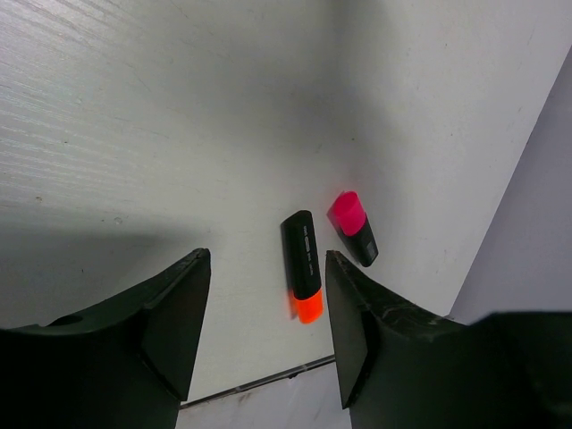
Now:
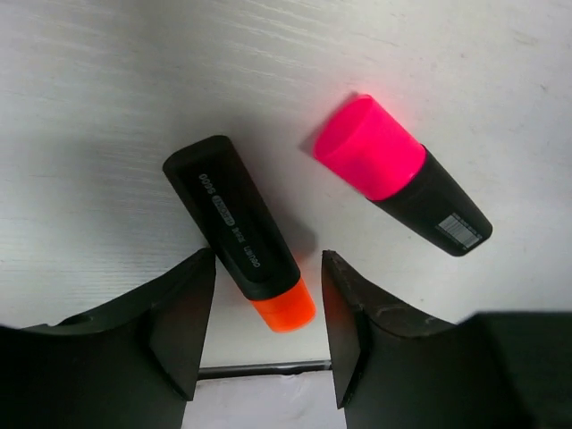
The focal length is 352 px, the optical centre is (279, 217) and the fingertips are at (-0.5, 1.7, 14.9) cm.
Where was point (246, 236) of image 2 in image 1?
[311, 257]
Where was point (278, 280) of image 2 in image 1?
[314, 285]
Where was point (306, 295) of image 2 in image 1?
[321, 297]
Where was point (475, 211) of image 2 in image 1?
[374, 241]
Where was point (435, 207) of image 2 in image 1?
[366, 238]
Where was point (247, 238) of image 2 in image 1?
[311, 258]
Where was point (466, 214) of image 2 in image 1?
[373, 241]
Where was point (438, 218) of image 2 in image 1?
[366, 243]
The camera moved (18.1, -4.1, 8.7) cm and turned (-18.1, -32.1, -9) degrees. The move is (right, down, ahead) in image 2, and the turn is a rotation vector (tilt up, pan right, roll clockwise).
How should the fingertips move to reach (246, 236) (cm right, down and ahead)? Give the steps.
Match in image 1: (311, 257)
Lens distortion: small
Corrected for the turn = (311, 257) rotated by (18.1, 32.1, 9) degrees = (551, 162)
Disparity in x = 551 − 246 = 305 px
Pixels from centre = 551 − 279 = 272 px
Depth = (focal length × move right − pixels from centre × move ahead) / disparity = (352 × 18.1 − 272 × 8.7) / 305 = (6371.2 − 2366.4) / 305 = 4004.8 / 305 = 13.1 cm
Right of the camera = (x − centre x) × depth / focal length = (246 − 279) × 13.1 / 352 = -1.2 cm
Down from the camera = (y − centre y) × depth / focal length = (236 − 217) × 13.1 / 352 = 0.7 cm
From the fingertips = (right, down, depth) − fingertips = (-1.2, 0.7, 13.1) − (-0.5, 1.7, 14.9) = (-0.7, -1.0, -1.8) cm
Between the fingers? no
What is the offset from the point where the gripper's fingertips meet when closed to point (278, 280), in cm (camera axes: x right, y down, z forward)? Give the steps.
Match in image 1: (314, 285)
Lens distortion: small
Corrected for the turn = (314, 285) rotated by (18.1, 32.1, 9) degrees = (545, 197)
Disparity in x = 545 − 278 = 267 px
Pixels from centre = 545 − 279 = 266 px
Depth = (focal length × move right − pixels from centre × move ahead) / disparity = (352 × 18.1 − 266 × 8.7) / 267 = (6371.2 − 2314.2) / 267 = 4057 / 267 = 15.2 cm
Right of the camera = (x − centre x) × depth / focal length = (278 − 279) × 15.2 / 352 = 0.0 cm
Down from the camera = (y − centre y) × depth / focal length = (280 − 217) × 15.2 / 352 = 2.7 cm
From the fingertips = (right, down, depth) − fingertips = (0.0, 2.7, 15.2) − (-0.5, 1.7, 14.9) = (0.5, 1.0, 0.3) cm
Between the fingers? yes
